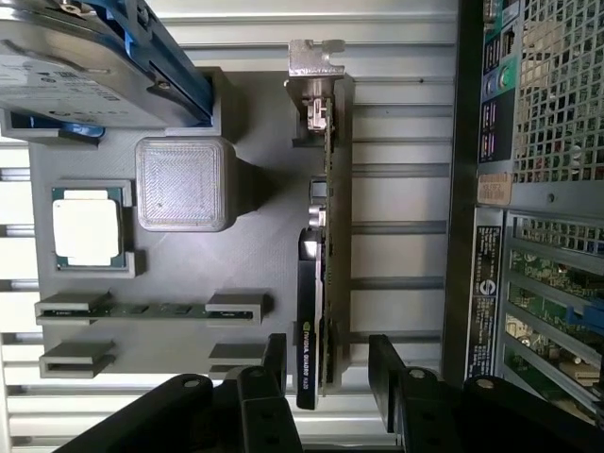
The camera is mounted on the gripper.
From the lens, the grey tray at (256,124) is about 24.4 centimetres away.
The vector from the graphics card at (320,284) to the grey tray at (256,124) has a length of 12.1 centimetres.
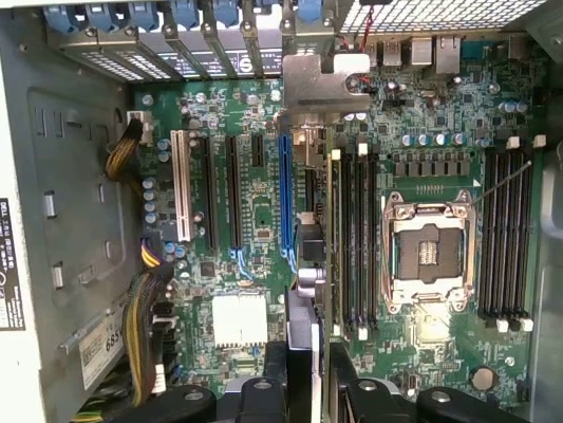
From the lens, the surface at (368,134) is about 32.8 centimetres away.
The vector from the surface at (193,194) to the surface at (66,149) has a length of 11.3 centimetres.
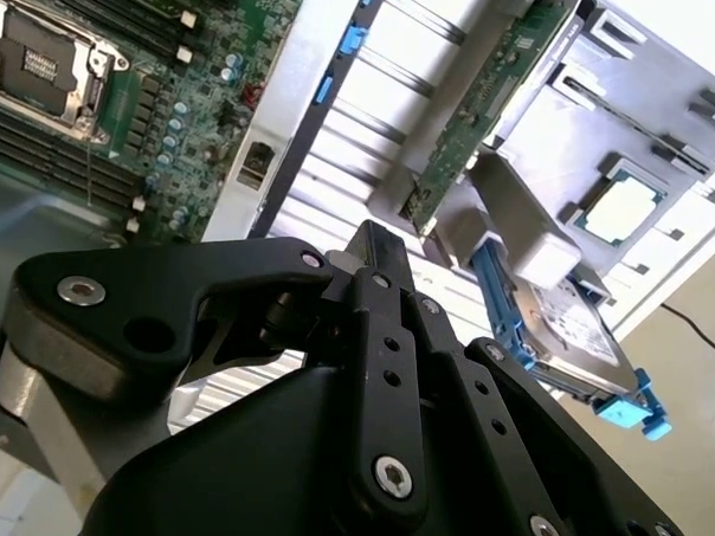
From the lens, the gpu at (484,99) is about 28.5 centimetres away.
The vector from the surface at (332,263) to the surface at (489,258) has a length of 23.5 centimetres.
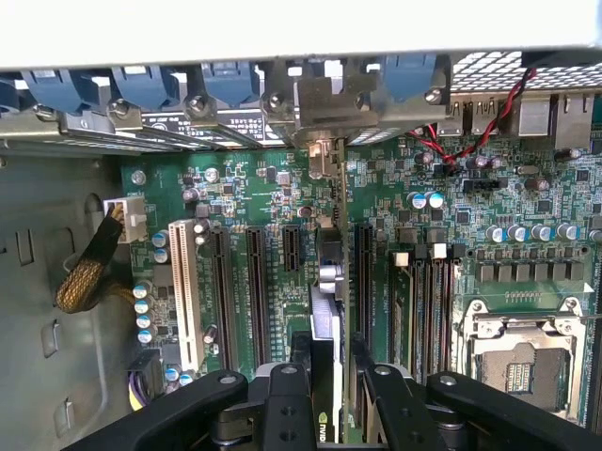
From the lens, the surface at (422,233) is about 21.0 centimetres away.
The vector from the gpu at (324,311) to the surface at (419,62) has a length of 10.2 centimetres.
